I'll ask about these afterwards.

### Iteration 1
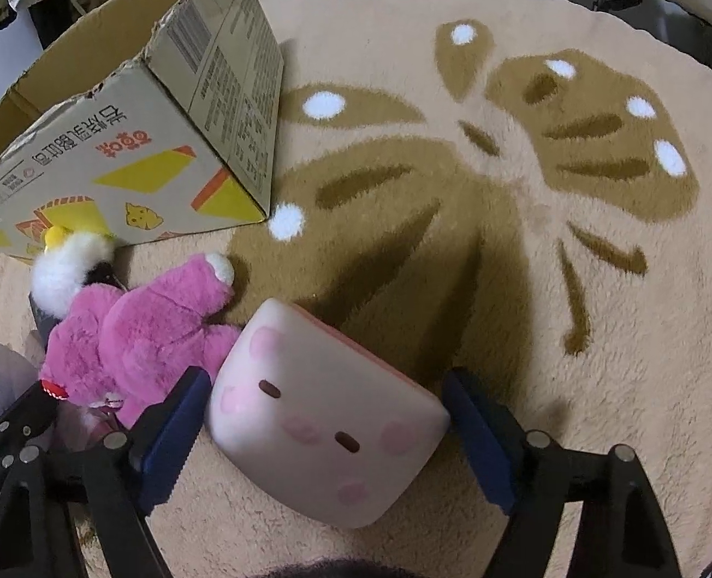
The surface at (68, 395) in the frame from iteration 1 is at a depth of 10.7 centimetres.
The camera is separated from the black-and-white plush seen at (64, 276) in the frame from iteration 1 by 13.0 centimetres.

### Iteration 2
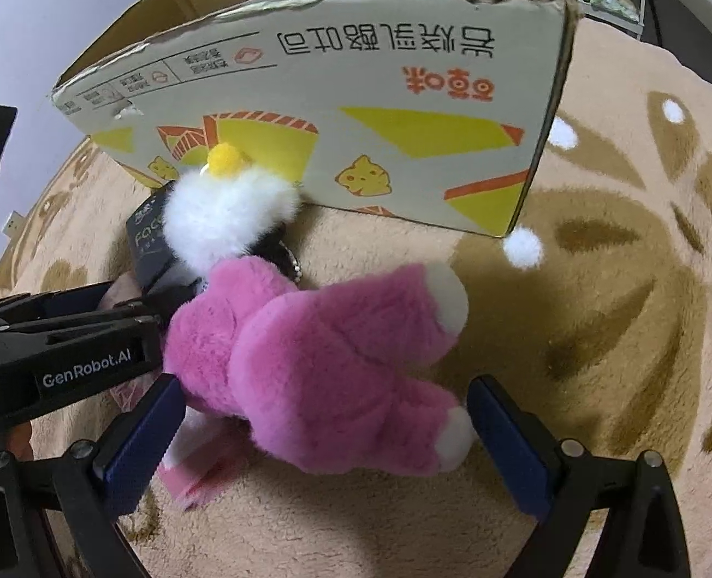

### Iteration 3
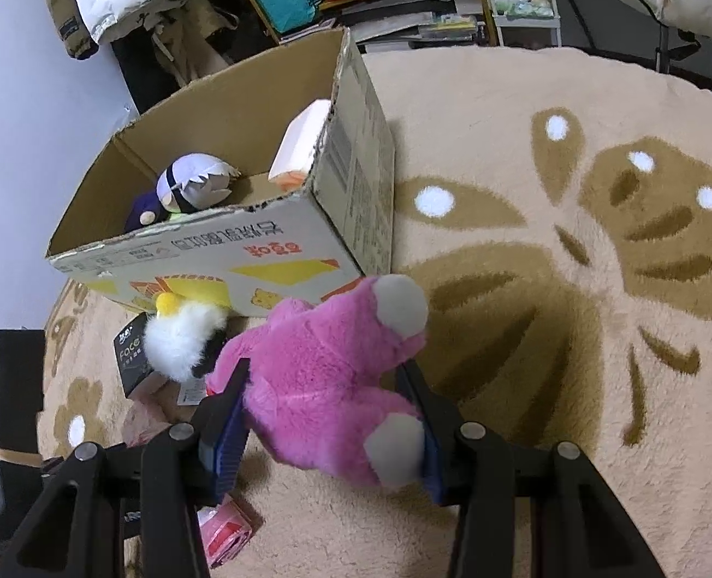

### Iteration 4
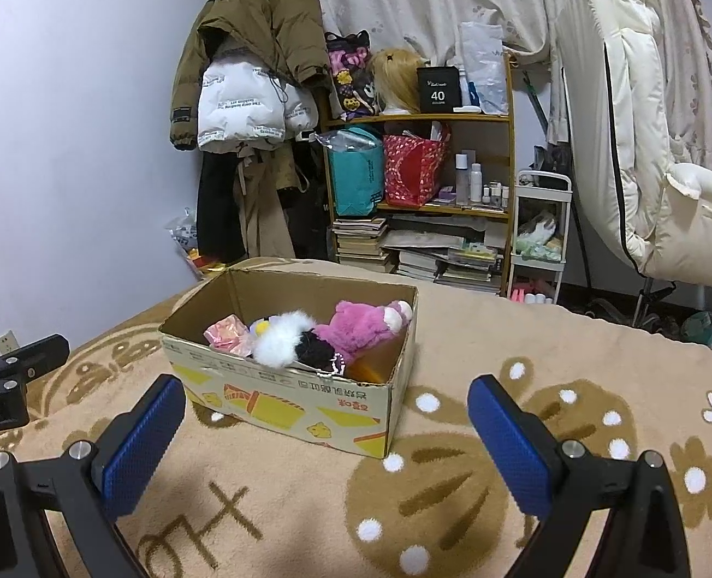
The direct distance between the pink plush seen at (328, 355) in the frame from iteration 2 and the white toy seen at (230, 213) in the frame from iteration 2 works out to 7.2 centimetres.
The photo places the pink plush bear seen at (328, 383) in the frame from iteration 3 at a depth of 9.2 centimetres.
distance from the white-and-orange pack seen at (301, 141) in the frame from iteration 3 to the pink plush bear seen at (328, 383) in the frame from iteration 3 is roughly 14.2 centimetres
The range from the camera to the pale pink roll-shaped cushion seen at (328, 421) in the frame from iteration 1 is 8.7 centimetres.
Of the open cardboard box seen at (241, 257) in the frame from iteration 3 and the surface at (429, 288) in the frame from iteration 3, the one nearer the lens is the open cardboard box seen at (241, 257) in the frame from iteration 3.
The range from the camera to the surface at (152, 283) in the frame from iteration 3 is 18.3 centimetres.
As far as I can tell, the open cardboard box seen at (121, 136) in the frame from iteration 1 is 9.1 centimetres from the camera.
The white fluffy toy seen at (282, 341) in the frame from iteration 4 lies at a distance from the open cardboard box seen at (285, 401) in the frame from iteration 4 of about 6.8 centimetres.
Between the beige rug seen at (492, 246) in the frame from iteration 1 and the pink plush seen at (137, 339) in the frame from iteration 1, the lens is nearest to the pink plush.
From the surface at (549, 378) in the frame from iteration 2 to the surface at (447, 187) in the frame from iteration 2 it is 8.5 centimetres.
